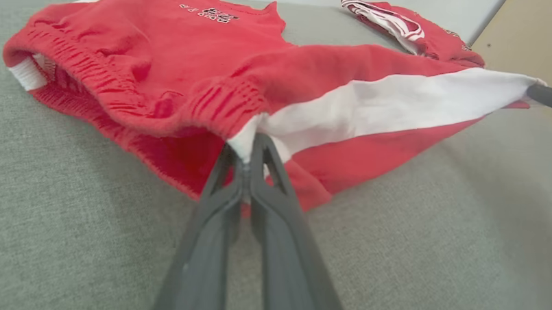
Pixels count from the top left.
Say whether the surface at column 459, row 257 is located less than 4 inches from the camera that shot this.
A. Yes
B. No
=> B. No
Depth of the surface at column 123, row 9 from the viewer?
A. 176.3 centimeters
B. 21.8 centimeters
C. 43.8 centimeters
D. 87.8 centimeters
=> B. 21.8 centimeters
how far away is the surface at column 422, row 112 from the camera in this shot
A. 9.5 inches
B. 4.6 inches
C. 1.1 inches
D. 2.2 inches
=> A. 9.5 inches
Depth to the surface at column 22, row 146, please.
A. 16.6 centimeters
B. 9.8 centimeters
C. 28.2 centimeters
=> A. 16.6 centimeters
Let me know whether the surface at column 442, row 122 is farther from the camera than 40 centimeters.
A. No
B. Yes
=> A. No
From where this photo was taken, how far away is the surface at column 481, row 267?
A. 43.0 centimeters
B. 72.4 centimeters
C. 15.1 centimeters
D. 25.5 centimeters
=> D. 25.5 centimeters
